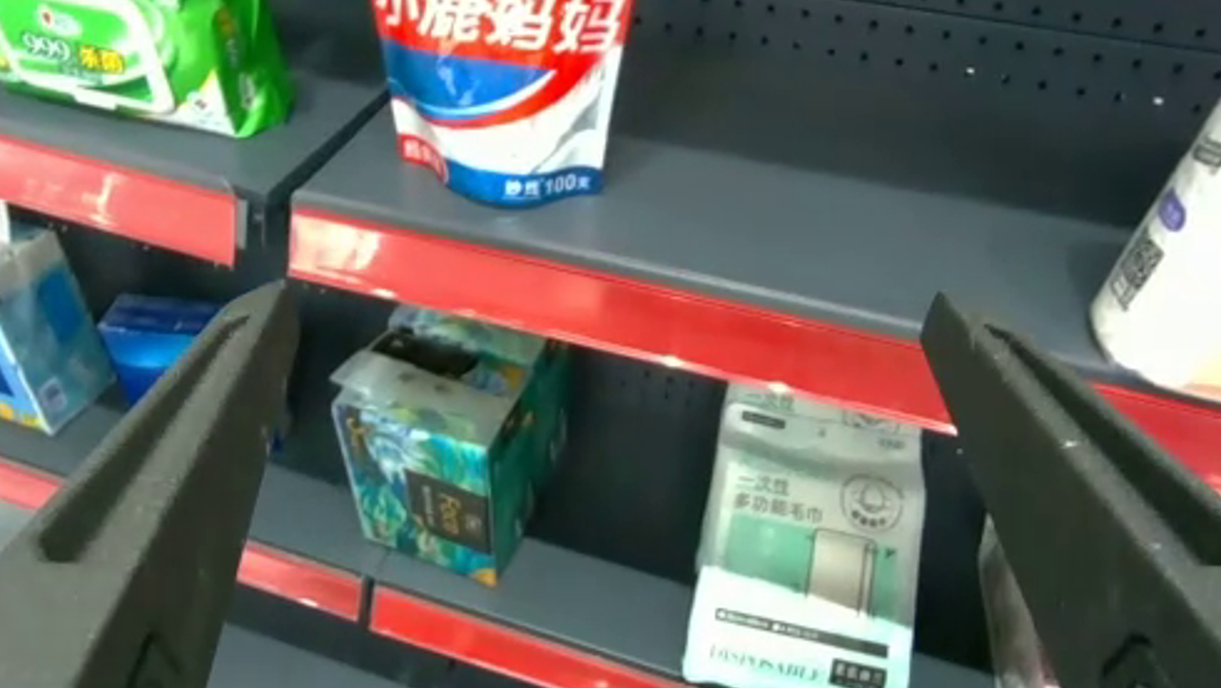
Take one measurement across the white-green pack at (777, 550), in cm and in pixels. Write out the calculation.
Real size ≈ 16.8 cm
Edge pixels: (701, 539), (916, 570)
Size in the image = sqrt((916 - 701)^2 + (570 - 539)^2) = 217 px
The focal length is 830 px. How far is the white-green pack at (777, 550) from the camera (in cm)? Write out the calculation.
Depth = focal length * real size / size in the image = 830 * 16.8 / 217 = 64.3 cm
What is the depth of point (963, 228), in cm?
45.0
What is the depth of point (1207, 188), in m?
0.326
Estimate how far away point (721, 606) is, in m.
0.637
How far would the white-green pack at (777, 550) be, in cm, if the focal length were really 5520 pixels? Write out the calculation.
Depth = focal length * real size / size in the image = 5520 * 16.8 / 217 = 427.4 cm
